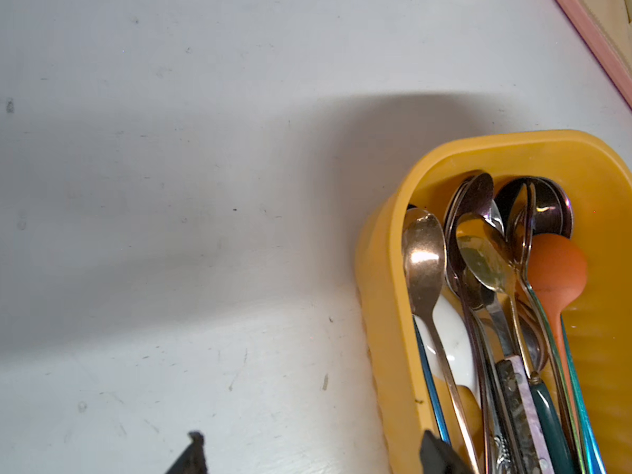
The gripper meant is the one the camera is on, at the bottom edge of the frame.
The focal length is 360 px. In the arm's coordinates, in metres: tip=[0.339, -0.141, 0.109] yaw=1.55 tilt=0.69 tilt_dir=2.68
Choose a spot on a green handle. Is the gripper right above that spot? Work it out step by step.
Green handle: pixel (565, 468)
Where the gripper would land: (254, 385)
Error right in the picture ≈ 0.179 m
Error up in the picture ≈ -0.051 m
Picture right, in the arm's axes = (cos(yaw), sin(yaw)) = (cos(1.55), sin(1.55)) = (0.021, 1.000)
Picture up, in the arm's axes = (-sin(yaw), cos(yaw)) = (-1.000, 0.021)
Move = error right × picture right + error up × picture up = 0.179 × (0.021, 1.000) + (-0.051) × (-1.000, 0.021) = (0.055, 0.178) m
New position = tip + move = (0.339, -0.141) + (0.055, 0.178) = (0.394, 0.037) m
Length of the move = √(0.055² + 0.178²) = 0.186 m
Lined up (within 0.02 m)? 0.186 ≥ 0.02, so no
